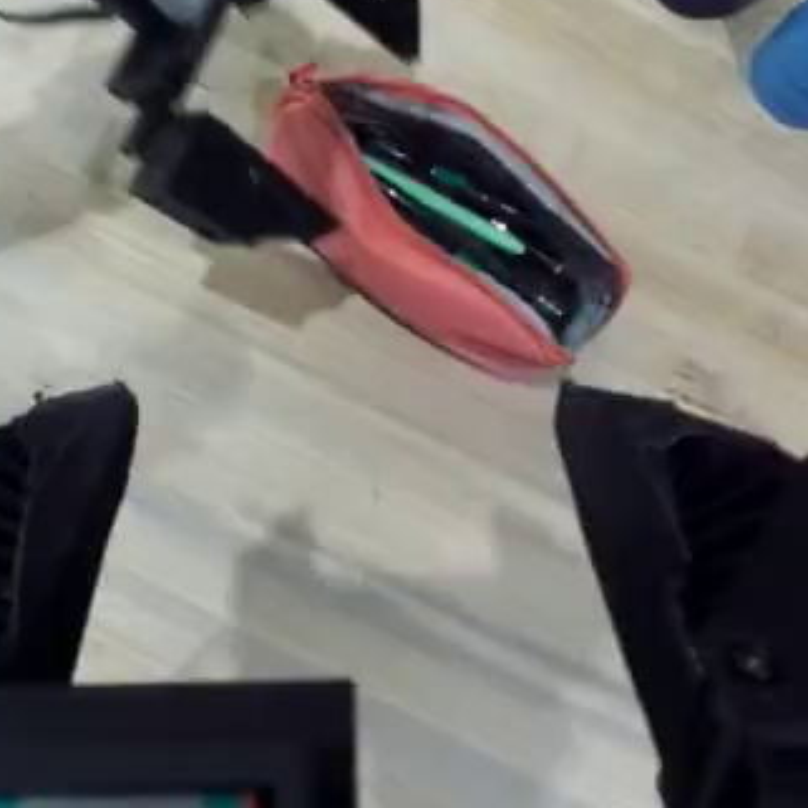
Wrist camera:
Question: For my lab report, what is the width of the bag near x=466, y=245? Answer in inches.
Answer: 4.5 inches

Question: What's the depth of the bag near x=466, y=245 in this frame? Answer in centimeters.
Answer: 53.8 centimeters

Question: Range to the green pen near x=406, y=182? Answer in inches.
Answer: 21.2 inches

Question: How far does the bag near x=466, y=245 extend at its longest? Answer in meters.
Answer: 0.219 meters

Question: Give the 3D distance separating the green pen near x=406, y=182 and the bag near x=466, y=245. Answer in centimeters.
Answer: 5.1 centimeters

